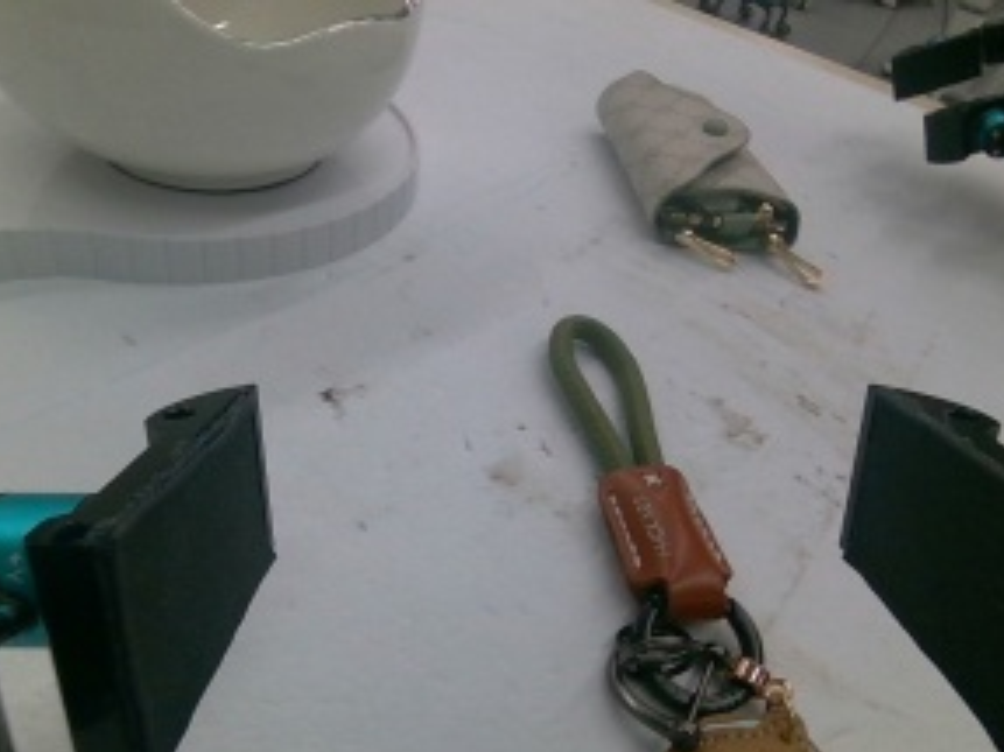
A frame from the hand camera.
If the image were rotated a full 360 degrees, which side would the tan leather charm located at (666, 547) be on, left or right?
right

If a lid made to fit the tan leather charm were put over the key pouch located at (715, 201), would it be too small?
yes

With only the camera's flash lighting them and equally reflective surfaces, which should I tell someone will look brighter, the tan leather charm or the key pouch?
the tan leather charm

Would a photo of the key pouch taken from the same distance as one of the tan leather charm show it larger?
yes

To tow the key pouch toward the nearer side edge of the picture, do you pull it right?
yes

Making a collage where they overlap and the real depth order is kept, which of the tan leather charm or the key pouch goes behind?
the key pouch

